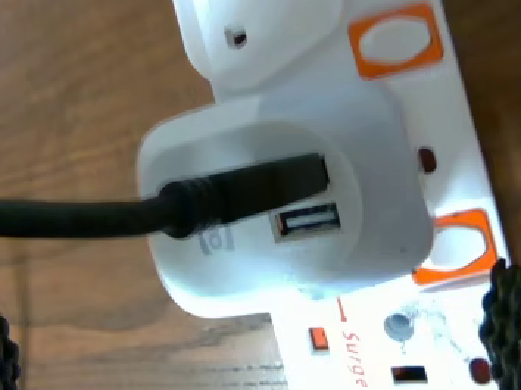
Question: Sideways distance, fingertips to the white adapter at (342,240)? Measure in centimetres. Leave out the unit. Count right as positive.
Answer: 2.2

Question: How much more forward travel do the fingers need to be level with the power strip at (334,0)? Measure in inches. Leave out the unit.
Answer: 2.2

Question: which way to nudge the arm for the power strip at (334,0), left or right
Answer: right

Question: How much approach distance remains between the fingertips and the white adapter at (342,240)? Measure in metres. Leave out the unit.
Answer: 0.008

